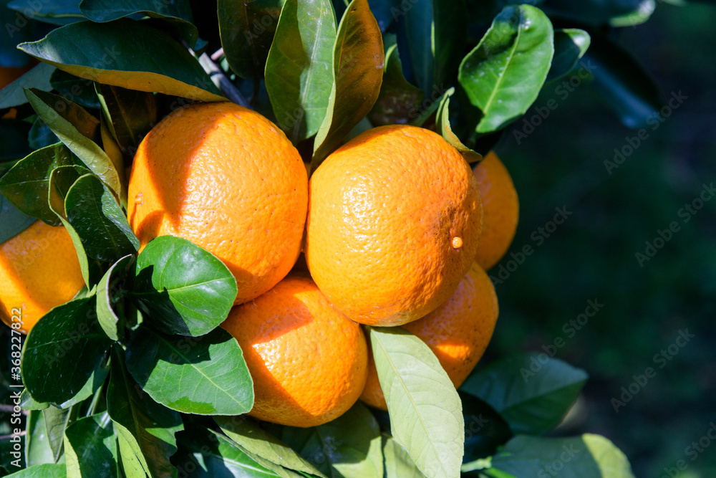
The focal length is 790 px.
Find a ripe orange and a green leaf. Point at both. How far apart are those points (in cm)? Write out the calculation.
Ripe orange: pixel (392, 224), depth: about 28.7 cm
Green leaf: pixel (125, 59), depth: about 28.9 cm
Offset in the image plane: about 11.4 cm
Depth offset = 28.9 - 28.7 = 0.2 cm
Straight-line distance = sqrt(offset in the image plane^2 + depth offset^2) = sqrt(11.4^2 + 0.2^2) = 11.4 cm
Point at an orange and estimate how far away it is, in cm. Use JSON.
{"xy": [223, 191], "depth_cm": 28.1}
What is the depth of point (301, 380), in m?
0.30
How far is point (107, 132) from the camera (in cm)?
30.7
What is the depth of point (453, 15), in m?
0.37
